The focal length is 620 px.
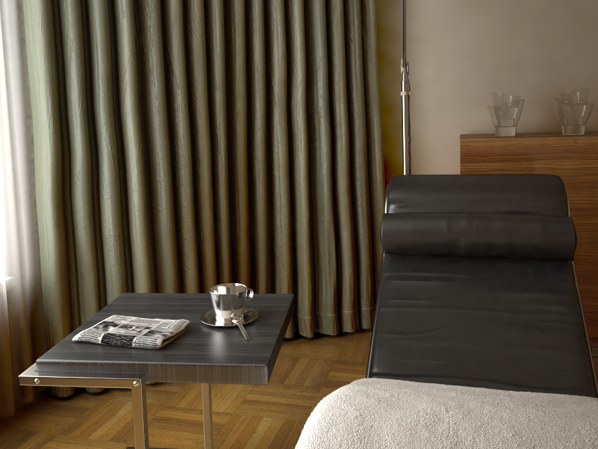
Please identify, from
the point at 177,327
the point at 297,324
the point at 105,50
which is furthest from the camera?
the point at 297,324

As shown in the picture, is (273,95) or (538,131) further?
(538,131)

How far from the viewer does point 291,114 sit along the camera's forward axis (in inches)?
106

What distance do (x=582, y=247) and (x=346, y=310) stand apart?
103 cm

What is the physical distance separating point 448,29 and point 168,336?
84.4 inches

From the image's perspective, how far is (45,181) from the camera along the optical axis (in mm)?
2179

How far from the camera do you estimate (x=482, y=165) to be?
2565 millimetres

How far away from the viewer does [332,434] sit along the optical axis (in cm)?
107

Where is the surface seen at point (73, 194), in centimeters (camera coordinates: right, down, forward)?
(-83, -11, 225)

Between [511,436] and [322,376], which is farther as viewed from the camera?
[322,376]

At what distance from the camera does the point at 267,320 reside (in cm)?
159

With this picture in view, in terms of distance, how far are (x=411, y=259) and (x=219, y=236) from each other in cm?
90

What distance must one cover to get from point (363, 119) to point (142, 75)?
1023 mm

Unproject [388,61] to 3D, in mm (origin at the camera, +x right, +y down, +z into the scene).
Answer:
(445, -806, 3003)

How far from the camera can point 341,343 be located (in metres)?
2.83

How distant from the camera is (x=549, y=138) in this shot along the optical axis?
2.48m

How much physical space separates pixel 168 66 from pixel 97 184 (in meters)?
0.53

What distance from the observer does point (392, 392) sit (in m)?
1.26

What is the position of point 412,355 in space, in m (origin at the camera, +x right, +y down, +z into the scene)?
(0.31, 0.35, 1.74)

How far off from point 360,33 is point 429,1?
44 cm

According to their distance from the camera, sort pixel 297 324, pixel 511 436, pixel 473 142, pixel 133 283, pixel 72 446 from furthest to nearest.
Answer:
pixel 297 324 > pixel 473 142 > pixel 133 283 > pixel 72 446 > pixel 511 436

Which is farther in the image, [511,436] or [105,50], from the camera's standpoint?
[105,50]

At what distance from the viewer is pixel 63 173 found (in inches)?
88.6
